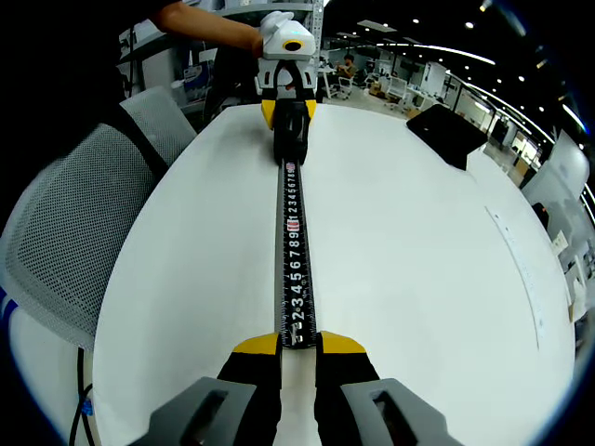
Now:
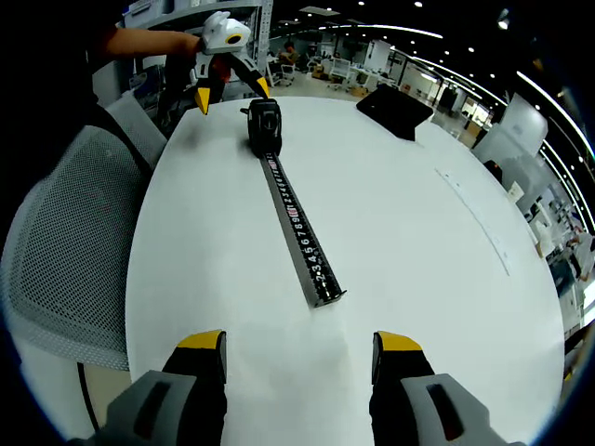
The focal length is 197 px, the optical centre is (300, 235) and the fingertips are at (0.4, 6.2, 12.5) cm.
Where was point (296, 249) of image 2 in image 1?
[280, 272]
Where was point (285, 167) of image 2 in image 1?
[305, 177]
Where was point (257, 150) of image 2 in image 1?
[278, 153]
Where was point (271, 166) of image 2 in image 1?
[286, 169]
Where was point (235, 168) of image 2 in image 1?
[251, 172]
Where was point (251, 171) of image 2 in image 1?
[265, 176]
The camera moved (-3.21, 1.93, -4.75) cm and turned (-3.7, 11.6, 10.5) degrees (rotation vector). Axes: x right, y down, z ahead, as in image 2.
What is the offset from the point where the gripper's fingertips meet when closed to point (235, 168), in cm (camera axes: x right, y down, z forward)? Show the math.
Match in image 1: (251, 172)
Lens distortion: small
With the camera's turn undone = (251, 172) rotated by (3.7, -11.6, -10.5) degrees = (191, 167)
Disparity in x = 191 - 235 = -44 px
Pixels from centre = 191 - 300 = -109 px
Depth = (focal length × move right - pixels from centre × move ahead) / disparity = (197 × (-3.21) - (-109) × (-4.75)) / (-44) = (-632.37 - 517.75) / (-44) = -1150.12 / (-44) = 26.1 cm
Right of the camera ≈ -9.3 cm
Down from the camera ≈ -9.7 cm
Offset = (right, down, depth) - fingertips = (-9.3, -9.7, 26.1) - (0.4, 6.2, 12.5) = (-9.7, -15.9, 13.6) cm
Between the fingers? no
